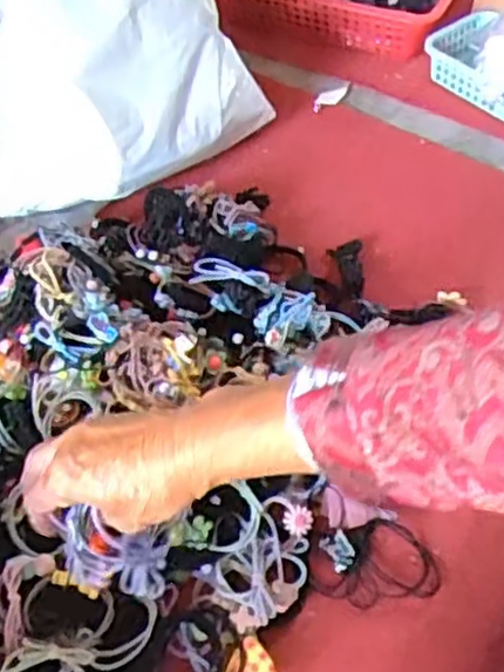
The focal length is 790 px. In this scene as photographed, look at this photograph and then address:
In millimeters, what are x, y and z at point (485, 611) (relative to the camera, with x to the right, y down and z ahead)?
(157, 185, 548)

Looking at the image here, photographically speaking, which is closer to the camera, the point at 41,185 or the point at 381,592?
the point at 381,592

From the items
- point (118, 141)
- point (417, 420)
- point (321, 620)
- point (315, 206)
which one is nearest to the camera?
point (417, 420)

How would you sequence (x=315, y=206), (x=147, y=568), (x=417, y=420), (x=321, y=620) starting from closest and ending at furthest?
(x=417, y=420) → (x=147, y=568) → (x=321, y=620) → (x=315, y=206)

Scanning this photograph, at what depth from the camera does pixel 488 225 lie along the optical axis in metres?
0.780

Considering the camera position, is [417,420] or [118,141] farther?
[118,141]

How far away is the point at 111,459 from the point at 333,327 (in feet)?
0.890

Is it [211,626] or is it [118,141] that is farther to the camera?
[118,141]

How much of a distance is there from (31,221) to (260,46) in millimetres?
444

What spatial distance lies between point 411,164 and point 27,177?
15.89 inches

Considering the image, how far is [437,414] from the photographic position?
32.2 cm

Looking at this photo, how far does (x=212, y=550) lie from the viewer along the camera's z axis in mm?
544

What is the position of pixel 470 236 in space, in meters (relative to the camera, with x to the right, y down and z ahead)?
(0.215, -0.098, 0.770)

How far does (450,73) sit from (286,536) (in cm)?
59.1

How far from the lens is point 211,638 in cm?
51.6

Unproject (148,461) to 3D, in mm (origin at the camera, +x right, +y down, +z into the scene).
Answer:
(-55, 66, 421)

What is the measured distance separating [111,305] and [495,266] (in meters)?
0.361

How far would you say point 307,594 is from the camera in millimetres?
540

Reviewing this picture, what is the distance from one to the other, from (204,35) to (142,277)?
0.253m

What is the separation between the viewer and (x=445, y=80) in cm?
90.3

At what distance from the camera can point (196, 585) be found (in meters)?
0.542

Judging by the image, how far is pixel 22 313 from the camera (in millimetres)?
628

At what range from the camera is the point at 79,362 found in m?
0.584
